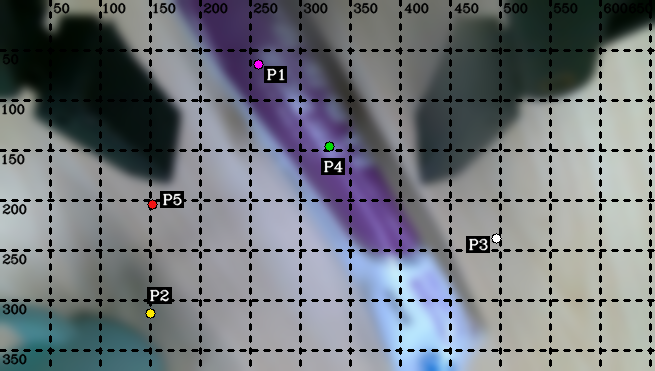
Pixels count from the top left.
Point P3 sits 13.2 cm from the camera.
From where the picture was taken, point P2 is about 15.1 cm away.
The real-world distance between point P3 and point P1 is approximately 10.9 cm.
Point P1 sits 9.9 cm from the camera.
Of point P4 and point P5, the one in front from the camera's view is point P4.
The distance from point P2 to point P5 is 5.2 cm.
